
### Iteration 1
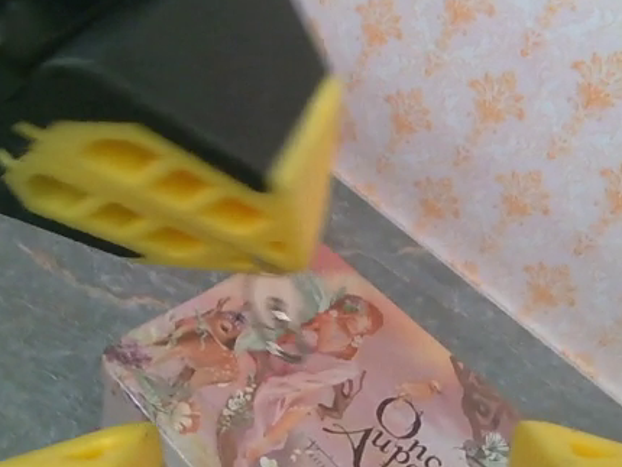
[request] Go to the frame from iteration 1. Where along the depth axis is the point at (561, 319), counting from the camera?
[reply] Around 548 millimetres.

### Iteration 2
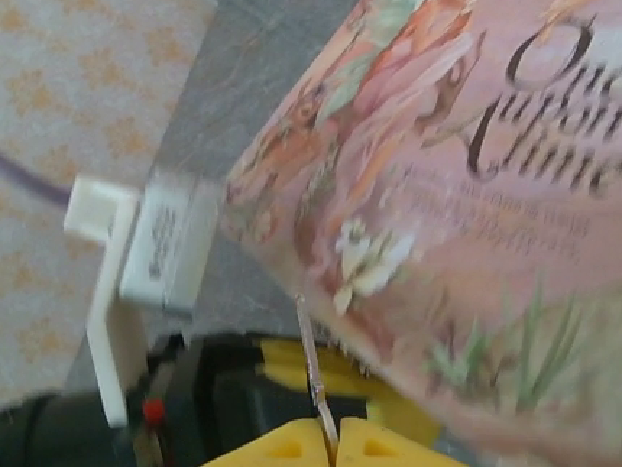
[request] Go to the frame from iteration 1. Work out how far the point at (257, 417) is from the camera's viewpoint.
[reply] Around 299 millimetres.
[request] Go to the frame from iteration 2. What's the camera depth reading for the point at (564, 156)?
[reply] Around 150 millimetres.

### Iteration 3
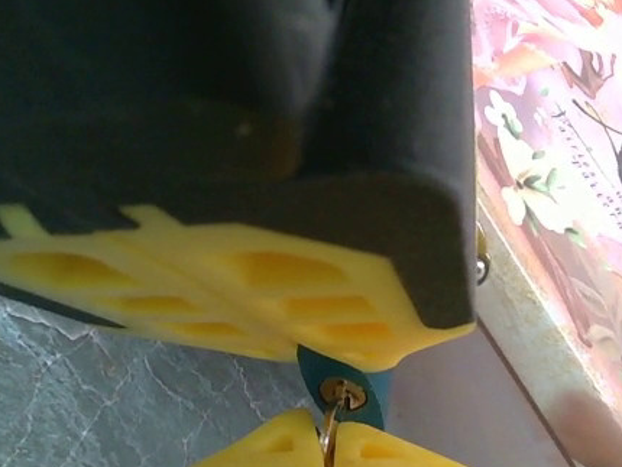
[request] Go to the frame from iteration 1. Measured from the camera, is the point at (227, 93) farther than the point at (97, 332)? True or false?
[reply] False.
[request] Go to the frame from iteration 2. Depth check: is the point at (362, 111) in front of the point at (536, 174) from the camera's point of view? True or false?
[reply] False.
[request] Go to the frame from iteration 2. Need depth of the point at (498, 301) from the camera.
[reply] Around 142 millimetres.
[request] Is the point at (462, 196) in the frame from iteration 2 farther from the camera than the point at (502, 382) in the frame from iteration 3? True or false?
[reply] True.
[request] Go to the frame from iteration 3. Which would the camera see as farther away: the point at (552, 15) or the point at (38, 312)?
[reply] The point at (552, 15).
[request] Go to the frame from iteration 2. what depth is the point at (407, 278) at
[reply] Around 168 millimetres.
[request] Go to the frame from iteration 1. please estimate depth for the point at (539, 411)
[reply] Around 473 millimetres.
